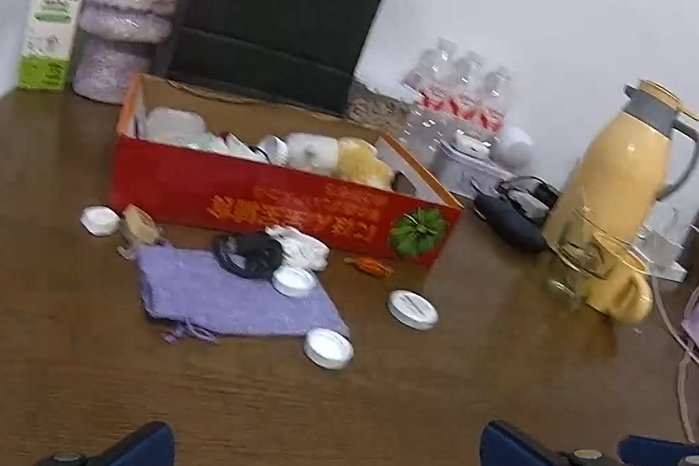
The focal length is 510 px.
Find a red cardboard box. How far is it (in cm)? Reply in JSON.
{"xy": [264, 202], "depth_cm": 42.1}
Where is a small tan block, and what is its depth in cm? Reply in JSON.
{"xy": [140, 225], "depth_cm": 36.5}
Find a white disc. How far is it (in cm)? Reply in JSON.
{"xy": [412, 310], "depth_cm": 41.5}
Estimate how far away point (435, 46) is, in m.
0.757
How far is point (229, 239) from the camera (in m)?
0.393
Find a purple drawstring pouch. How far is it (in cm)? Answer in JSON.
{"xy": [223, 291], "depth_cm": 35.5}
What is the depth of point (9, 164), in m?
0.407
